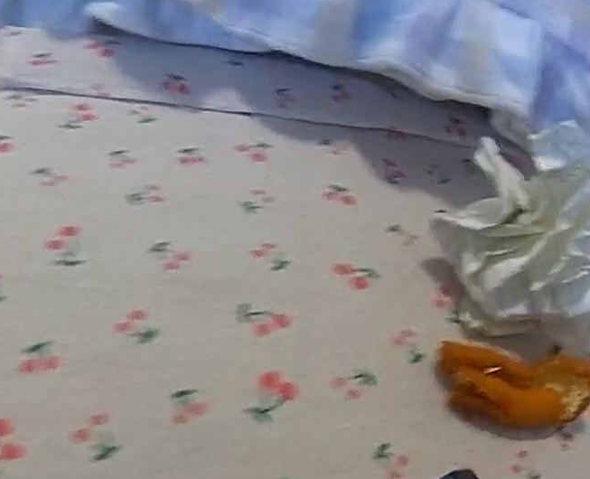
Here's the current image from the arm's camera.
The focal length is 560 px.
estimated 3D distance, pixel (309,130) to pixel (323,48) (inches) = 1.8
pixel (131,48) camera range (inches) = 10.5
distance pixel (131,48) to pixel (384,11) (inches) = 5.0
depth reading for pixel (323,48) (inches) = 9.8
shallower of pixel (309,130) and pixel (177,211) = pixel (177,211)
camera depth of pixel (23,37) (inches) = 10.0
camera range to pixel (384,11) (inches) = 9.6
